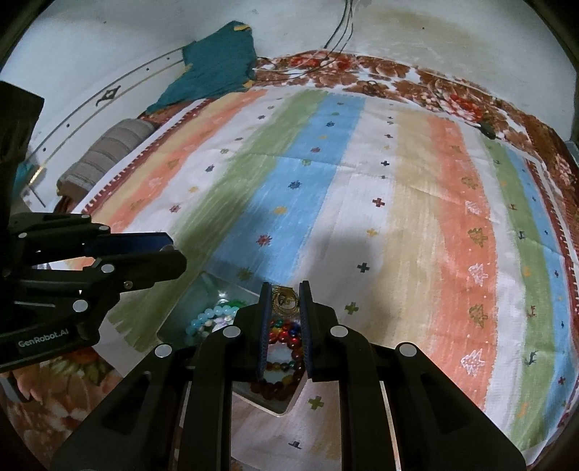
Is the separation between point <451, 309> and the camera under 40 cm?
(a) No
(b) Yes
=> b
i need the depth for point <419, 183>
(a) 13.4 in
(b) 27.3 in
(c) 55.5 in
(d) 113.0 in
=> a
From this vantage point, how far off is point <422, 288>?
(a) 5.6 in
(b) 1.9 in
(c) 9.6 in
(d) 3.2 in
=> c
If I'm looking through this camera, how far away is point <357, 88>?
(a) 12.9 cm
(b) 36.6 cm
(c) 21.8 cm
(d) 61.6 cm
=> d
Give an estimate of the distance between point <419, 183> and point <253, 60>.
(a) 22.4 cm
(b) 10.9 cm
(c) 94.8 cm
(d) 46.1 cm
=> c
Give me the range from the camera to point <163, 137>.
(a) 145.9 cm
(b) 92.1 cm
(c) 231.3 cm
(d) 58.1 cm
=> d
